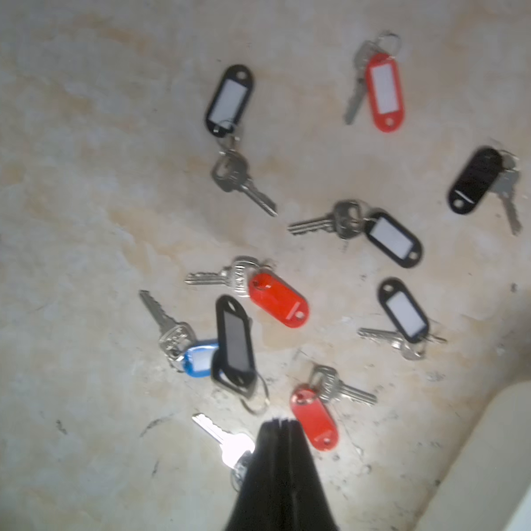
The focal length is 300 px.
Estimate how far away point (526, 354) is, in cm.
22.4
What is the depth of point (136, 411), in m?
0.215
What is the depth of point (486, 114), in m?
0.214
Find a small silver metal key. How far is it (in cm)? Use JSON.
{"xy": [324, 380], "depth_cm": 21.7}
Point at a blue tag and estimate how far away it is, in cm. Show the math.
Position in the image: (200, 352)
Edge pixels: (193, 377), (203, 343)
Span in the image = √((203 - 193)² + (377 - 343)²) = 35 px
Actual span ≈ 2.5 cm
Depth = focal length × actual span / span in the image = 300 × 2.5 / 35 = 21.4 cm
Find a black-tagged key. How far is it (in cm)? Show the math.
Position in the image: (401, 306)
Edge pixels: (382, 281), (423, 339)
Span in the image = √((423 - 382)² + (339 - 281)²) = 71 px
Actual span ≈ 5.0 cm
Depth = focal length × actual span / span in the image = 300 × 5.0 / 71 = 21.1 cm
